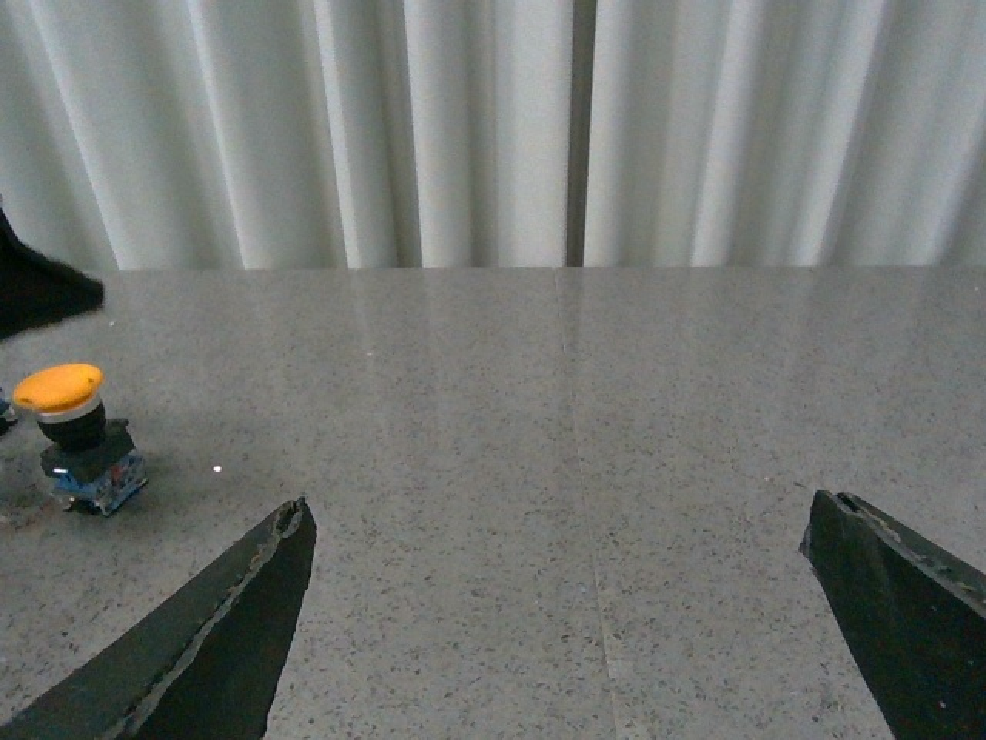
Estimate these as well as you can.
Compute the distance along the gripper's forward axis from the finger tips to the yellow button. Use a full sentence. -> Only counting the approach direction, the yellow button is forward of the fingertip plane by 18.3 cm.
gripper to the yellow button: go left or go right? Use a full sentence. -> In the photo, the yellow button is found to the left of the gripper.
